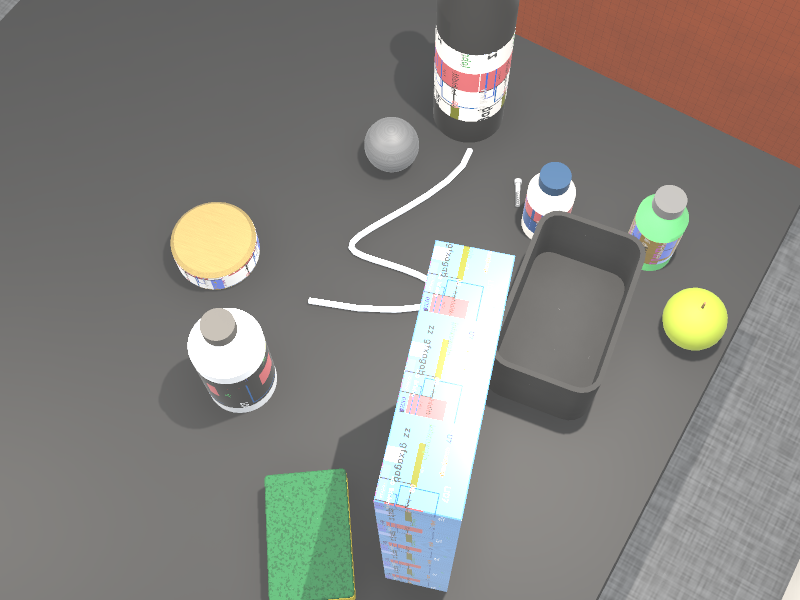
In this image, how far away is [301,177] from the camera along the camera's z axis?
1082 mm

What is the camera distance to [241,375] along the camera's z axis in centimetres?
89.3

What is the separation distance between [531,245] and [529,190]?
0.067m

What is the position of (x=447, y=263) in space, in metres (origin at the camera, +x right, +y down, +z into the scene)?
(0.032, -0.025, 0.701)

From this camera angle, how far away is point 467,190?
107.4cm

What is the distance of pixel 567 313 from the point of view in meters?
1.013

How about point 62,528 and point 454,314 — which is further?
point 62,528

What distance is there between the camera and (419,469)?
644mm

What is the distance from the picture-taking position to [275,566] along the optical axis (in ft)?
2.924

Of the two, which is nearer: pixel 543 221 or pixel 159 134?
pixel 543 221

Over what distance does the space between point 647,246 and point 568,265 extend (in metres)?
0.083

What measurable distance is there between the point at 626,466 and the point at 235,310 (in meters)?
0.387

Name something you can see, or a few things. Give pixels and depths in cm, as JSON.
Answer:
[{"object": "bottle", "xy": [548, 195], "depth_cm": 97.7}]

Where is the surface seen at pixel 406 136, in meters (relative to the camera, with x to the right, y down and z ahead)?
(0.007, -0.166, 1.040)

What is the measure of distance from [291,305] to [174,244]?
5.10 inches

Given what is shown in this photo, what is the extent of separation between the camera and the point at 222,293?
102.9 centimetres

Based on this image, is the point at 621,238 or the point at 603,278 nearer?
the point at 621,238

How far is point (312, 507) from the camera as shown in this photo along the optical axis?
35.89 inches
